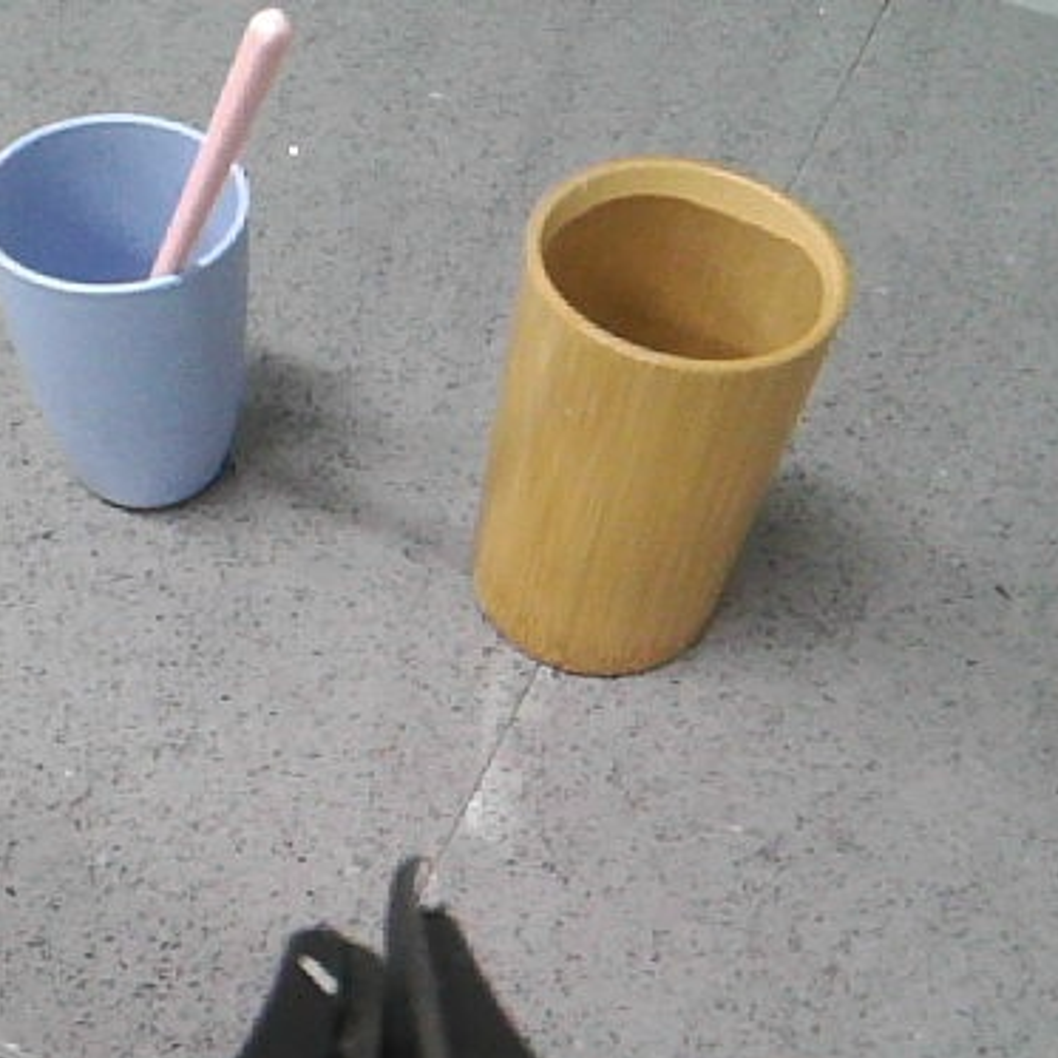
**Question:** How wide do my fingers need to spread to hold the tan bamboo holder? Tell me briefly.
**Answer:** Close to 0.076m.

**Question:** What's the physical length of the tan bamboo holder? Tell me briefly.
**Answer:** I make the tan bamboo holder about 0.146m.

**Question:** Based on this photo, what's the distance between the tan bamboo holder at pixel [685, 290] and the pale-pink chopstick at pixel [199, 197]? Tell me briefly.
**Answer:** It's about 0.142m.

